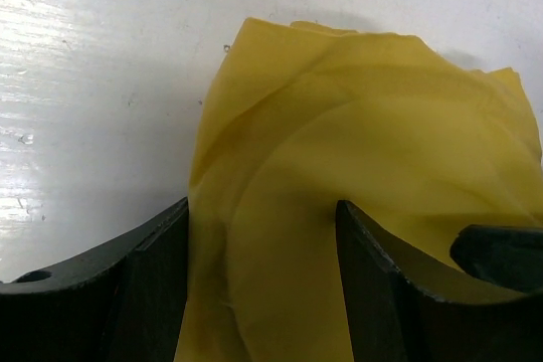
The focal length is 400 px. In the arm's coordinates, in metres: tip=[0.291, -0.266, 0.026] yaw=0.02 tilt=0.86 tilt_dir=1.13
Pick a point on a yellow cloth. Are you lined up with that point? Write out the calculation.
Yellow cloth: pixel (322, 117)
Spot straight below the gripper: (266, 207)
Offset right in the picture: about 0.021 m
Offset up in the picture: about 0.034 m
Picture right, in the arm's axes = (cos(yaw), sin(yaw)) = (cos(0.02), sin(0.02)) = (1.000, 0.020)
Picture up, in the arm's axes = (-sin(yaw), cos(yaw)) = (-0.020, 1.000)
Move = offset right * picture right + offset up * picture up = 0.021 * (1.000, 0.020) + 0.034 * (-0.020, 1.000) = (0.020, 0.034) m
Target = tip + move = (0.291, -0.266) + (0.020, 0.034) = (0.311, -0.232) m
Distance to move = sqrt(0.020^2 + 0.034^2) = 0.039 m
Lined up (within 0.02 m)? 0.039 >= 0.02, so no
